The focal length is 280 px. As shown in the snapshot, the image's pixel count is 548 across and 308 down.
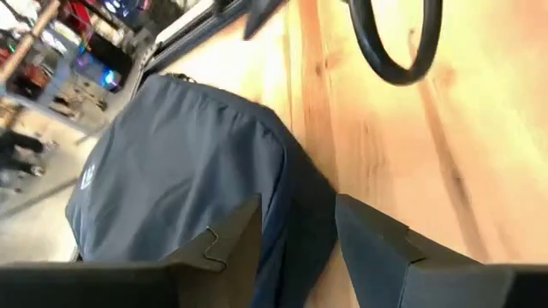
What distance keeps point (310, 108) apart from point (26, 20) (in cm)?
416.6

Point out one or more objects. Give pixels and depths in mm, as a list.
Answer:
- backpack (189, 162): 238 mm

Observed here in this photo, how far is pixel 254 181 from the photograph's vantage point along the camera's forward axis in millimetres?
206

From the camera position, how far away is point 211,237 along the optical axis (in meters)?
0.067

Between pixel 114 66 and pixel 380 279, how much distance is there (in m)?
4.124

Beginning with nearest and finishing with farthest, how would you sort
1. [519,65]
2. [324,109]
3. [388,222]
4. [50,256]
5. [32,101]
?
[388,222], [519,65], [324,109], [50,256], [32,101]

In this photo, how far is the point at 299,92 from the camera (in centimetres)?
31.9

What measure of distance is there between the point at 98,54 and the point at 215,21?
358.4cm

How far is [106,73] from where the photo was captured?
343.7cm

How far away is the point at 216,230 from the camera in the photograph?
71 mm

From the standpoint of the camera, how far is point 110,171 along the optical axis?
1.020 feet

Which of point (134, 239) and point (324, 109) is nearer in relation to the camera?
point (134, 239)

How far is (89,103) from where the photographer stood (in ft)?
11.844

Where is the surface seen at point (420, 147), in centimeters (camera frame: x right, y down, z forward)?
(11.2, -0.7, 21.3)

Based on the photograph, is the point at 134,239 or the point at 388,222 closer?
the point at 388,222

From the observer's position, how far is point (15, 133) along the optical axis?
3.681 meters

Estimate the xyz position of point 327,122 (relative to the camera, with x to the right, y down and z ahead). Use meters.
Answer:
(0.051, -0.034, 0.276)

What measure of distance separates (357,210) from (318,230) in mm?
144
